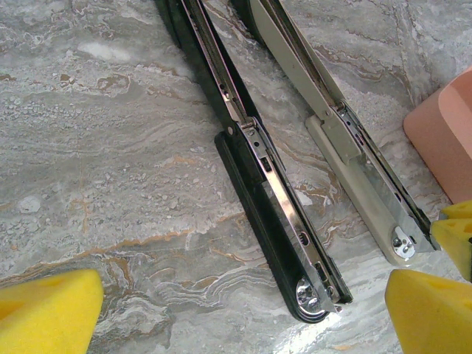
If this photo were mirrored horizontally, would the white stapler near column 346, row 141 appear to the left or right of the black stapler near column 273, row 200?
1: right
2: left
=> 2
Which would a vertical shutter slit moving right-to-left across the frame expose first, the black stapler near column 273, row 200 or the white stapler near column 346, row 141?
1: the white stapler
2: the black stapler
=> 1
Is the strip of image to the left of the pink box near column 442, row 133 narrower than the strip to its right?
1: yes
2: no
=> 2
